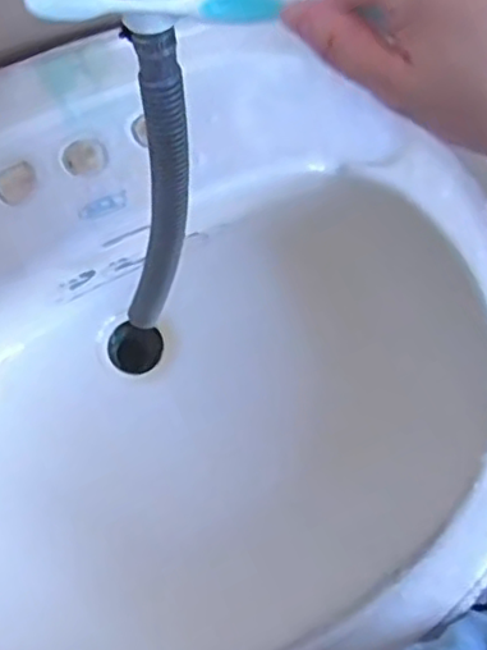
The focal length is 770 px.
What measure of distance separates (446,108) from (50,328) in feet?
1.380

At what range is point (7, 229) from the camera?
51.4 cm

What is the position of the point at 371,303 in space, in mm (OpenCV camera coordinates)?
(97, -18, 617)

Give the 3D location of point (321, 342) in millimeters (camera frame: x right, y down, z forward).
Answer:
(61, 12, 644)

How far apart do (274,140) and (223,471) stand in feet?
0.937

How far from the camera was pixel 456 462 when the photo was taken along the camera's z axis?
0.615 meters

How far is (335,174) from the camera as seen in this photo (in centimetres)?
57.4

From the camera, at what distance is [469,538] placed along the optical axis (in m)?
0.552

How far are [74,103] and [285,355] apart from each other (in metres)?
0.271

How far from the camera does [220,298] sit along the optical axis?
65.6 cm

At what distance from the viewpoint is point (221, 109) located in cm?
54.7

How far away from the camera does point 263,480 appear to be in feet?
2.199

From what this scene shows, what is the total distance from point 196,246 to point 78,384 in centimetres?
15.2

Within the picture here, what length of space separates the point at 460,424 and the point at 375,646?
0.175m

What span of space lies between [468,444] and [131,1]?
1.428 feet

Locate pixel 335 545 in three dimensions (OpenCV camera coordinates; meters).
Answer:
(0.071, 0.176, 0.658)

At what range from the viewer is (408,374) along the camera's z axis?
620 mm

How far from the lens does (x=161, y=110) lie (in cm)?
34.2
